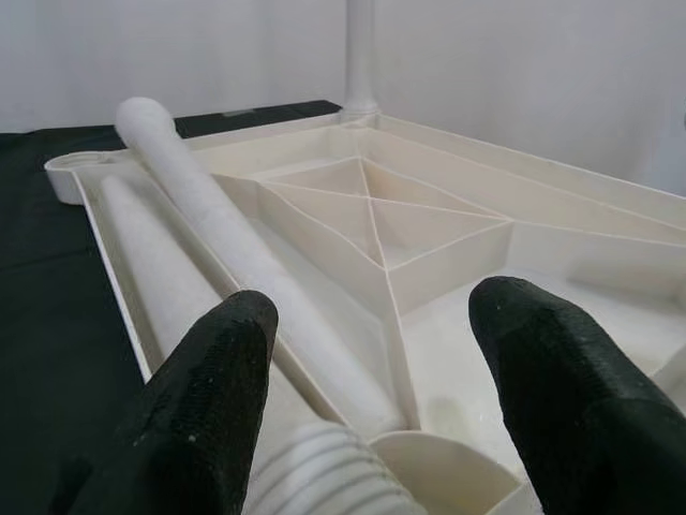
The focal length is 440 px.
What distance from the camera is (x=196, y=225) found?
230 millimetres

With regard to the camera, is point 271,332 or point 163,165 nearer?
point 271,332

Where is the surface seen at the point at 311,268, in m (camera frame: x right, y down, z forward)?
(-0.021, 0.007, 0.253)

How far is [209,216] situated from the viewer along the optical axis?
0.228m

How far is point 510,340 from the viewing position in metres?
0.080

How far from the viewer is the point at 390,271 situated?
7.63 inches

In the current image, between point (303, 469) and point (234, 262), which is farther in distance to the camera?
point (234, 262)

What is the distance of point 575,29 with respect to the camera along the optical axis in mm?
836

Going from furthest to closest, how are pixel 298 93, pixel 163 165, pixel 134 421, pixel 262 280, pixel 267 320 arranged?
pixel 298 93 > pixel 163 165 > pixel 262 280 > pixel 267 320 > pixel 134 421

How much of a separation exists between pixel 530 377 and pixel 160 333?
155mm

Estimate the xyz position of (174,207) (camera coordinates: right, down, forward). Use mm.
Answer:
(-101, -29, 254)

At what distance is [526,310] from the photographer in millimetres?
79

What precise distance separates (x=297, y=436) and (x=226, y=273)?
107mm

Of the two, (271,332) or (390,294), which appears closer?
(271,332)

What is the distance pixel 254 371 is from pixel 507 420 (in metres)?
0.050

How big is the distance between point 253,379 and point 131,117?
0.284 meters

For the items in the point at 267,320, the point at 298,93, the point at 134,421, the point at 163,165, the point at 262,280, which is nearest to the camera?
the point at 134,421

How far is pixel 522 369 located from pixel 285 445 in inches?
2.51

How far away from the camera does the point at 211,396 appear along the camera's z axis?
0.212 feet

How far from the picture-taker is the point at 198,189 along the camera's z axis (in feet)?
0.803

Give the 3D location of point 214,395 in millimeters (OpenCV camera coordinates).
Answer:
(-20, 21, 65)

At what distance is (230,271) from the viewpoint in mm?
202

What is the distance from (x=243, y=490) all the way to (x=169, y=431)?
29 mm
